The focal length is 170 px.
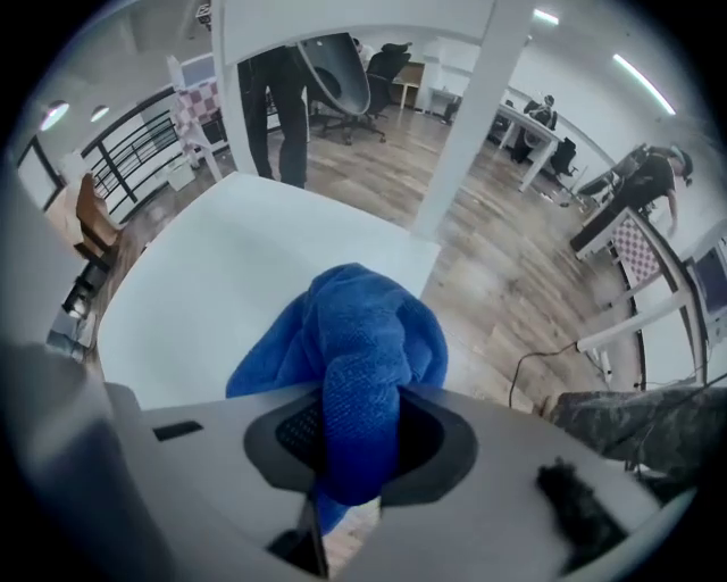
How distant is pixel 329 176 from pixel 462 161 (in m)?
1.161

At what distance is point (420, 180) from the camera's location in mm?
1083

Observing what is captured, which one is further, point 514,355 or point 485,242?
point 485,242

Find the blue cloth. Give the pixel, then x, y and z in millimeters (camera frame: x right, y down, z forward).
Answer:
(364, 331), at (-1, 17, 73)

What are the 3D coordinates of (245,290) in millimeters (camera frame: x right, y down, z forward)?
(-118, -2, 146)

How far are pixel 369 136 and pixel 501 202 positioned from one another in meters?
1.489

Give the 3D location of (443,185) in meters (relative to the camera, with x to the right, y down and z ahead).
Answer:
(0.069, -0.096, 0.131)

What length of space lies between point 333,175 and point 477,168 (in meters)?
1.573

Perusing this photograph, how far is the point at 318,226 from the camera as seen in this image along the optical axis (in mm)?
185

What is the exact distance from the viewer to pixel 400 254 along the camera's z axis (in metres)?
0.176

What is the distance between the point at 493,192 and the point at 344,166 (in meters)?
1.289

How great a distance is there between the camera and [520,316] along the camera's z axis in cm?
65.8

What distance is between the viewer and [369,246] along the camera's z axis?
178 millimetres

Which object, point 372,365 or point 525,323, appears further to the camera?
point 525,323

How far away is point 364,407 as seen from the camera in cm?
6.1

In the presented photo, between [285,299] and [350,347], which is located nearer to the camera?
[350,347]

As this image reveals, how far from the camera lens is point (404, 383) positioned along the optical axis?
7.1 centimetres

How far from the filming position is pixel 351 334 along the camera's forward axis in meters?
0.074
